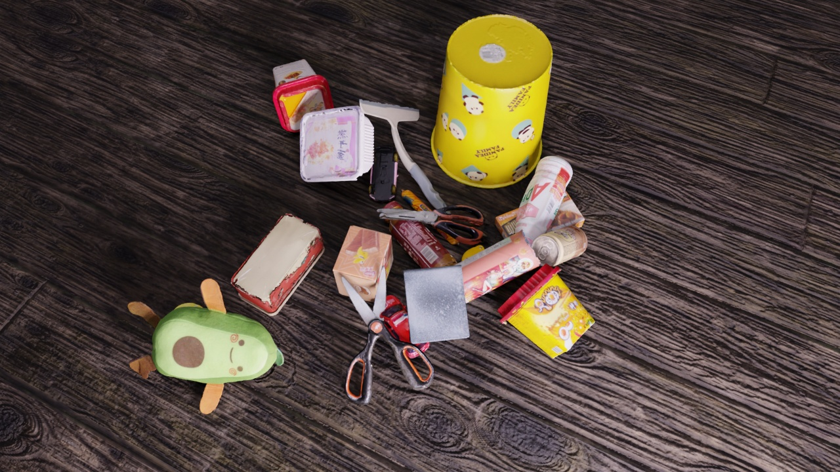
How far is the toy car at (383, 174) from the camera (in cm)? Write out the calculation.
Edge pixels: (385, 146), (381, 201)
Actual span ≈ 11.1 cm
Apparent span = √((385 - 381)² + (201 - 146)²) = 55 px
Focal length ≈ 600 px
Depth = focal length · actual span / apparent span = 600 · 11.1 / 55 = 121.1 cm
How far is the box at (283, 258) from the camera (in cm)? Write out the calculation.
Edge pixels: (310, 223), (249, 303)
Actual span ≈ 17.9 cm
Apparent span = √((310 - 249)² + (303 - 223)²) = 101 px
Depth = focal length · actual span / apparent span = 600 · 17.9 / 101 = 106.3 cm
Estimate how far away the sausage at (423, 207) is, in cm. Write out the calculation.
Edge pixels: (402, 190), (458, 243)
Actual span ≈ 14.8 cm
Apparent span = √((458 - 402)² + (243 - 190)²) = 77 px
Depth = focal length · actual span / apparent span = 600 · 14.8 / 77 = 115.3 cm
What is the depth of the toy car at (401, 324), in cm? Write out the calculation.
Edge pixels: (387, 295), (423, 352)
Actual span ≈ 11.6 cm
Apparent span = √((423 - 387)² + (352 - 295)²) = 67 px
Depth = focal length · actual span / apparent span = 600 · 11.6 / 67 = 103.9 cm
